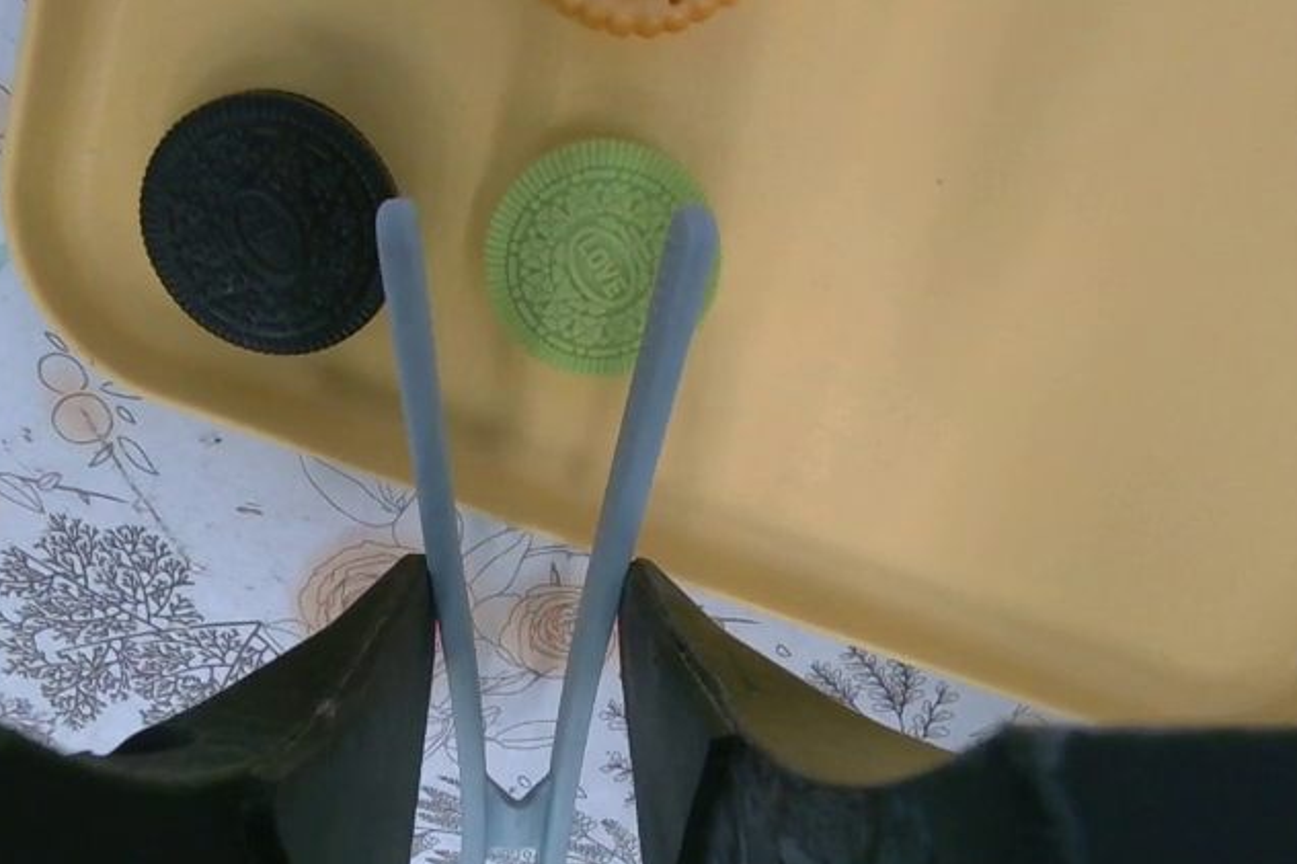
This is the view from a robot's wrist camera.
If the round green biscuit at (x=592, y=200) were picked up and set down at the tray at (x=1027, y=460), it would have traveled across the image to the right.
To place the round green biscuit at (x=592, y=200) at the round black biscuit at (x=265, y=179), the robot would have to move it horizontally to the left in the image.
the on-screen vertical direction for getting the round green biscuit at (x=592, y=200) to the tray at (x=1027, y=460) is down
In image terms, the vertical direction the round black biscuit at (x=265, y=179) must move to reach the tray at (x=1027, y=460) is down.
